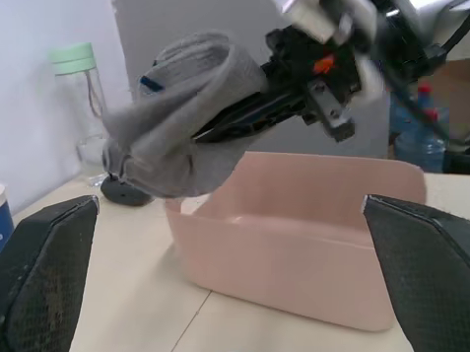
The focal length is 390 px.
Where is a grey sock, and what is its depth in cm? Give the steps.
Location: (204, 71)
Endpoints: (132, 184), (249, 54)
Size in pixels = √((249 − 132)² + (184 − 54)²) = 175 px
Actual size ≈ 10.5 cm
Distance = focal length × actual size / size in pixels = 390 × 10.5 / 175 = 23.4 cm
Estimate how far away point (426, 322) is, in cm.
7.5
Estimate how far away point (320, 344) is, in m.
0.332
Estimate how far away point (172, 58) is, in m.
0.230
